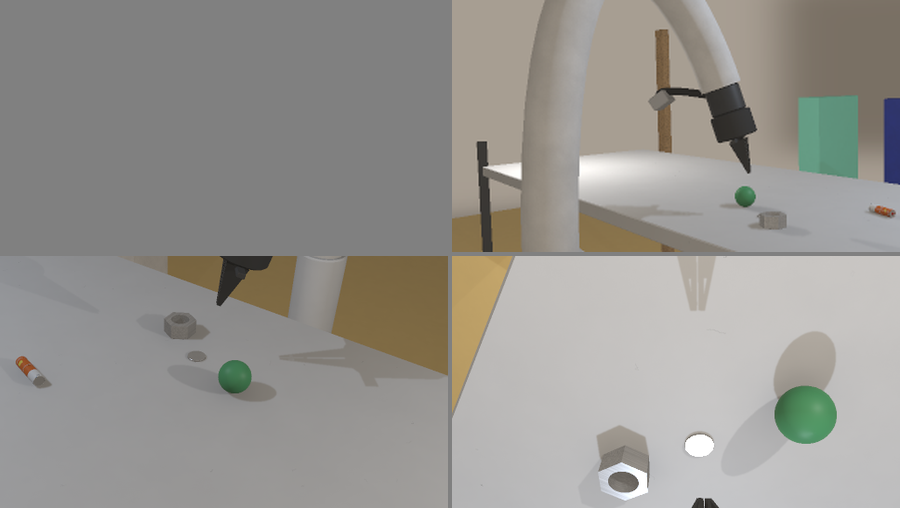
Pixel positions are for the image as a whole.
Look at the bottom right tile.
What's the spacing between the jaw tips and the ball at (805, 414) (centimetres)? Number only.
8.4
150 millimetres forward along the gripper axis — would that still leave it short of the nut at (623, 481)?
No
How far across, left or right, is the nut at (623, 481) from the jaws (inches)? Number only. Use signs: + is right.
-2.5
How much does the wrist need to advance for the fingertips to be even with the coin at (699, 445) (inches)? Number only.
3.1
